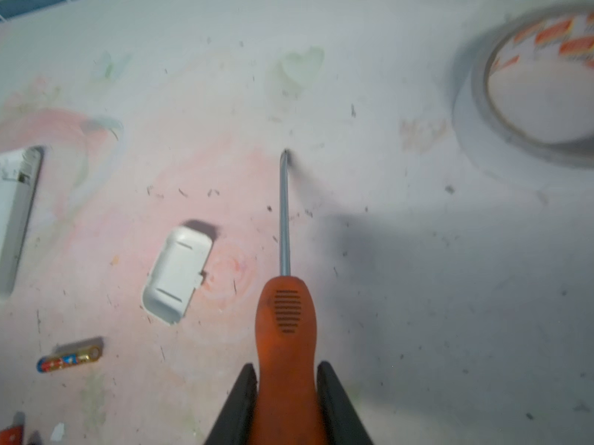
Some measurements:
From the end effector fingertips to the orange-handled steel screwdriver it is 2.5 cm.
